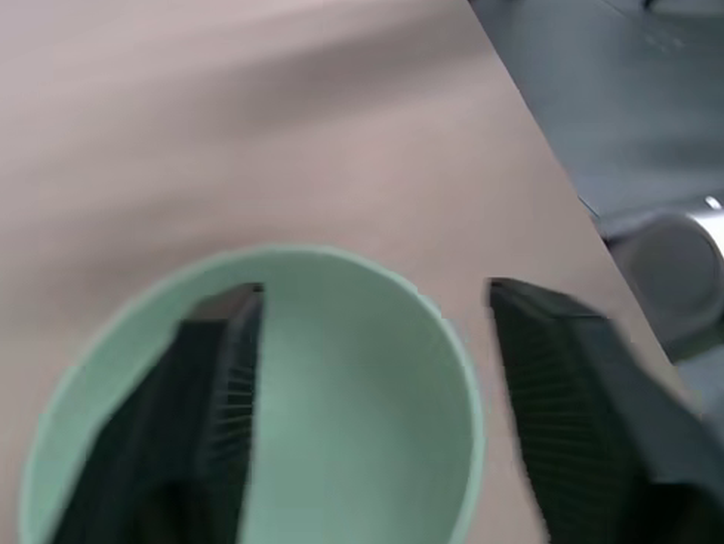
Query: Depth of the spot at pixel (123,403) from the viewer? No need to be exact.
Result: approx. 7 centimetres
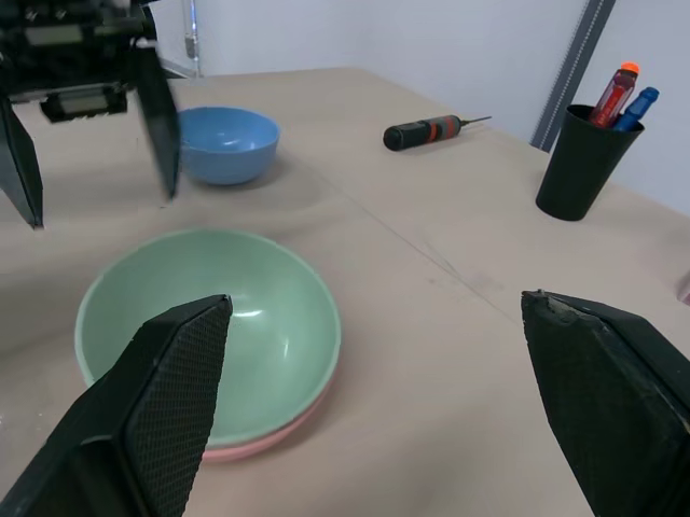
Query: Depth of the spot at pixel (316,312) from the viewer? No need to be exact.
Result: approx. 28 centimetres
